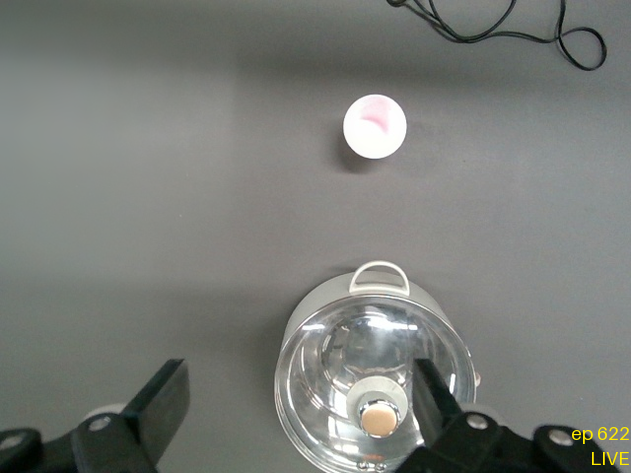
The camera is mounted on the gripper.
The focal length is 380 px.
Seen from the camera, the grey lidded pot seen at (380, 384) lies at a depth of 412 millimeters.
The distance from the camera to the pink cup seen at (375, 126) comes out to 529 millimeters.
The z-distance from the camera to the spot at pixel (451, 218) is 559 millimeters.
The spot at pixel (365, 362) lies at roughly 572 millimeters from the camera.
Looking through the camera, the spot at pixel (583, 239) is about 557 millimeters away.
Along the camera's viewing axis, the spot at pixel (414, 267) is 570 millimeters out.
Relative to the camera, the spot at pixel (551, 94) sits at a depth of 534 millimeters.
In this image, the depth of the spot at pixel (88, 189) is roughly 571 millimeters.
